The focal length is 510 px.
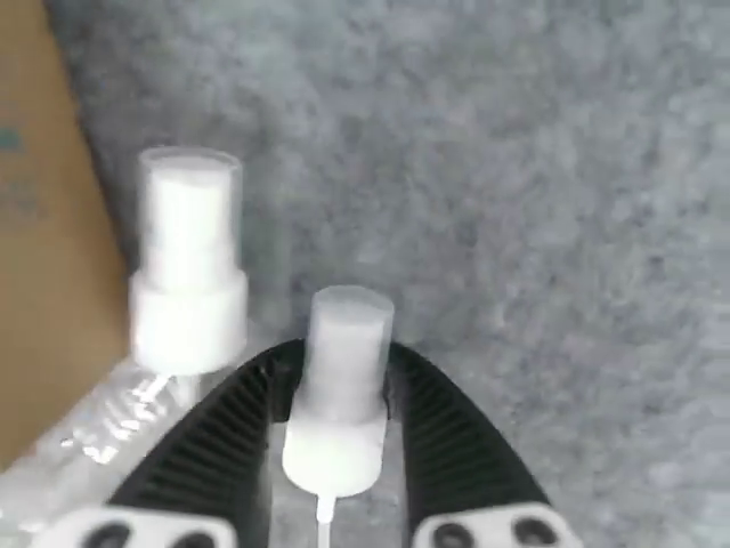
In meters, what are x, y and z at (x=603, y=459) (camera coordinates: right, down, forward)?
(0.062, 0.050, 0.140)

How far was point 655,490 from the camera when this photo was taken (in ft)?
0.467

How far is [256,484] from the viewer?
90mm

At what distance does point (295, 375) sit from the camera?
0.118 metres

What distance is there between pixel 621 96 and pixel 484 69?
0.097 ft

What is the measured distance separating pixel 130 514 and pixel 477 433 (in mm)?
60

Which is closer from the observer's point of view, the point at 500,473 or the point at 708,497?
the point at 500,473

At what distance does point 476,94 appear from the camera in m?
0.113

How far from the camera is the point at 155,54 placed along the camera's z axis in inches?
4.52

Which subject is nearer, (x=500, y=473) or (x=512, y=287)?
(x=500, y=473)

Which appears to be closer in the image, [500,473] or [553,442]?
[500,473]

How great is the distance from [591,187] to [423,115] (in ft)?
0.136

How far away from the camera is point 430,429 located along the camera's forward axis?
10.1cm

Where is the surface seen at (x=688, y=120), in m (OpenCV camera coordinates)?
(0.067, -0.033, 0.111)

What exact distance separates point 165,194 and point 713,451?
14.9 cm

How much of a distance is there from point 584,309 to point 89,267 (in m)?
0.120

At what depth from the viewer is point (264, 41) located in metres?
0.114

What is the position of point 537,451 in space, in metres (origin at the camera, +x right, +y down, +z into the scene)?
(0.044, 0.048, 0.141)

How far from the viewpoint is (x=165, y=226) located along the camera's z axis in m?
0.110

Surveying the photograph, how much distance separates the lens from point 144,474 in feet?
0.282

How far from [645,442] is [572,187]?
0.239 ft
